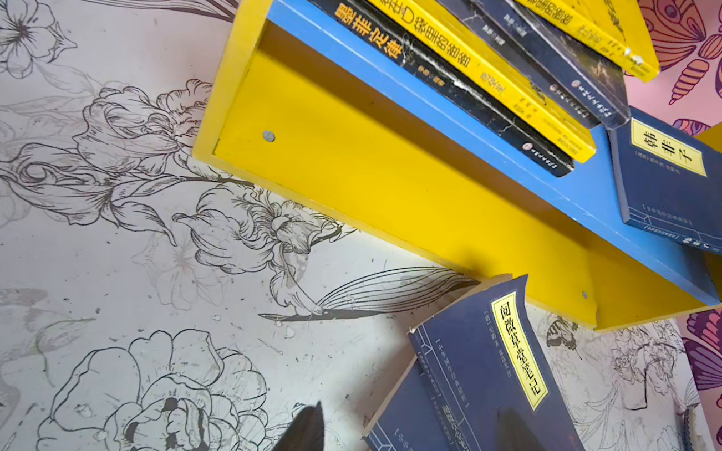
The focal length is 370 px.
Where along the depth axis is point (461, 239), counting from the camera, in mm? 377
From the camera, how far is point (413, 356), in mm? 293
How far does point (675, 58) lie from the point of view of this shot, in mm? 481
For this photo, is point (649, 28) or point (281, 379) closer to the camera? point (281, 379)
